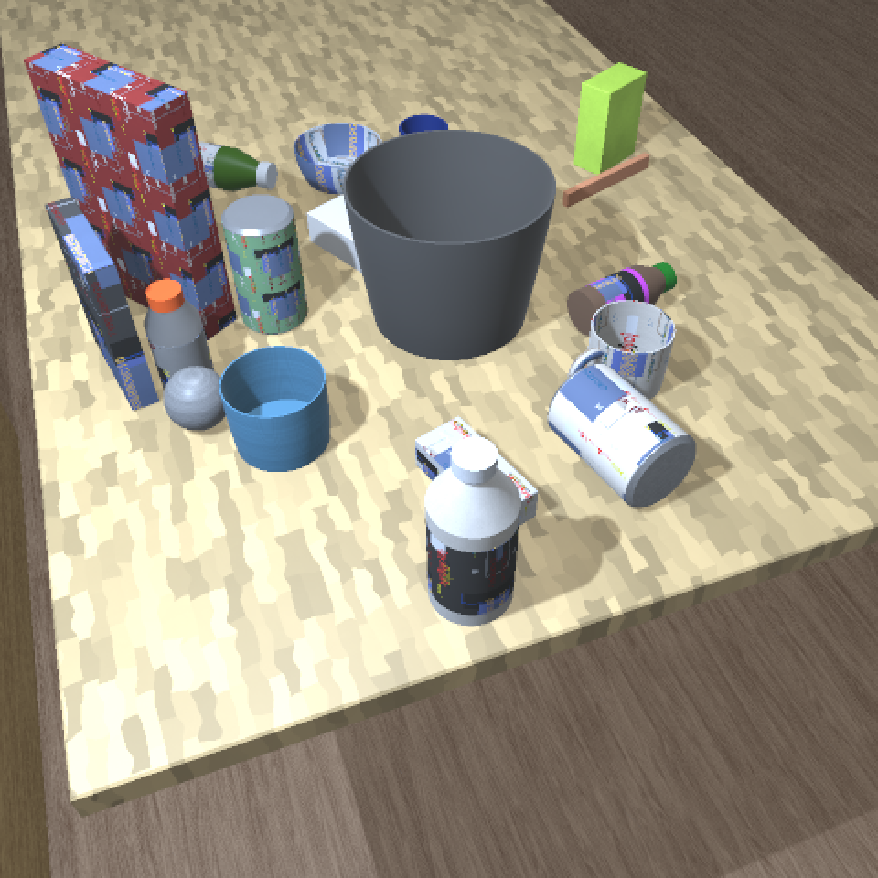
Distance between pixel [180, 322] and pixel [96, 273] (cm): 9 cm
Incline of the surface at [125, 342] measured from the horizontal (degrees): 90 deg
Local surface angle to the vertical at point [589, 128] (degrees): 0 deg
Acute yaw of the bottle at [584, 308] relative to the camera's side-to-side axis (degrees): 33 deg
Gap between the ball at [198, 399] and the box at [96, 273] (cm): 2 cm
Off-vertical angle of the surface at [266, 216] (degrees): 89 deg
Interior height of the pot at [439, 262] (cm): 14 cm
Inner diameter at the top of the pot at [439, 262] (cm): 19 cm
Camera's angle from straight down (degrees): 43 deg
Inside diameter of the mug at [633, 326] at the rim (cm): 7 cm
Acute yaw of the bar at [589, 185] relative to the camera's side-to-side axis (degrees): 39 deg
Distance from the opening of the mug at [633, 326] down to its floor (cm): 6 cm
